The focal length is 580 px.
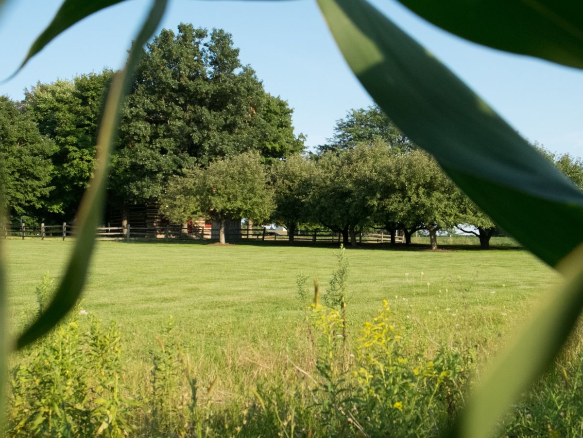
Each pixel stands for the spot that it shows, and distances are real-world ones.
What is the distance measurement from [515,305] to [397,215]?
732 inches

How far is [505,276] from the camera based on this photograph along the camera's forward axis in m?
11.6

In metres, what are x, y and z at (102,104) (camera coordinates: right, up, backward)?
(-0.07, 0.04, -0.21)

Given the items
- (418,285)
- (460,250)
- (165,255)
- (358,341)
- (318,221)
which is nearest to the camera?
(358,341)

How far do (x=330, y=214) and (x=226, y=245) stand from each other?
508 centimetres

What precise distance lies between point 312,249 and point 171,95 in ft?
46.4

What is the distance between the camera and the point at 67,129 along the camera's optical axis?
30.5 m

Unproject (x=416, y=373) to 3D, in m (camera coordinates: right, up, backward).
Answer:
(0.56, -0.70, -2.60)

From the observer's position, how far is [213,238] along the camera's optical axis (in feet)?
105

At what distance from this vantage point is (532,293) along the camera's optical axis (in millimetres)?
8405

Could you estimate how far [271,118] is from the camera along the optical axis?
1509 inches

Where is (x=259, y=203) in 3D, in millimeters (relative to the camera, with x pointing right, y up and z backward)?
(-1527, 762, -28124)

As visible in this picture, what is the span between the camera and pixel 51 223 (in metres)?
36.3

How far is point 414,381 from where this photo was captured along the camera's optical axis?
2662mm

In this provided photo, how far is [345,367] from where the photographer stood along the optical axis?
3068mm

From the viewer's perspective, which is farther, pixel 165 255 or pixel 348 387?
pixel 165 255

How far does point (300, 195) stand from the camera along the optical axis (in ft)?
94.7

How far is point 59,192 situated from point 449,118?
35.6 m

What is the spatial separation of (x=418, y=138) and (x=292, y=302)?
7.63 meters

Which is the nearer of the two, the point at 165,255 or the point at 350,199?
the point at 165,255

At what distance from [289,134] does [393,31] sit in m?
38.9

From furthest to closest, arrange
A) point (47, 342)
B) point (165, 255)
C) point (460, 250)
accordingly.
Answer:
point (460, 250)
point (165, 255)
point (47, 342)
